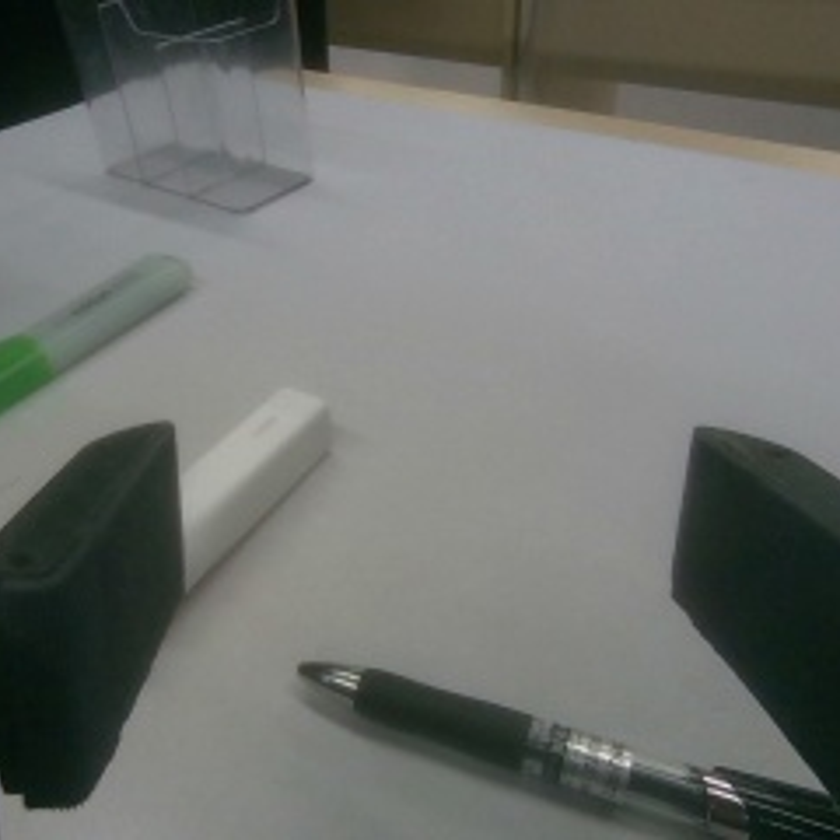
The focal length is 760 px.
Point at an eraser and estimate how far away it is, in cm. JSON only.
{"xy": [253, 477], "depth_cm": 21.4}
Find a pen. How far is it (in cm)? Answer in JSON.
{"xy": [530, 736], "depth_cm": 16.0}
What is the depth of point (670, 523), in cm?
21.7
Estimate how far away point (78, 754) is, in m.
0.069
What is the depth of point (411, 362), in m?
0.287
